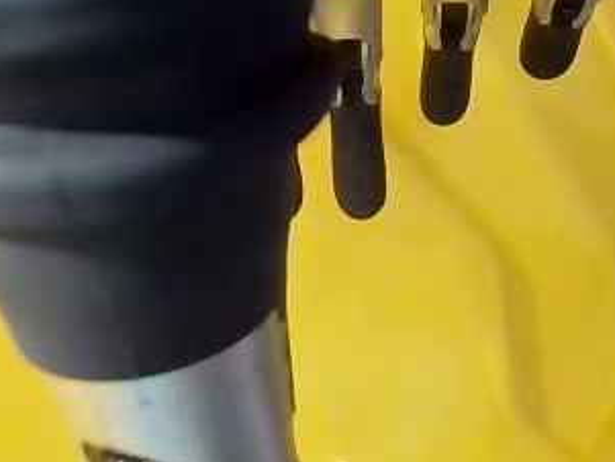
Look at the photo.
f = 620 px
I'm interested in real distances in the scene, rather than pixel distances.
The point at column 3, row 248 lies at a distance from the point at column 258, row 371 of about 2.8 cm.
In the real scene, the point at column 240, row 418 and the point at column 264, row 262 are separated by 1.8 cm, point to point.
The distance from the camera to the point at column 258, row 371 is 6.8 cm.
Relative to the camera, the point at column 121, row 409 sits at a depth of 6.3 cm.
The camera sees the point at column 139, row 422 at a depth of 6.3 cm.
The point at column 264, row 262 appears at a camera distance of 6.3 cm.
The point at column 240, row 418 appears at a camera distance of 6.8 cm.
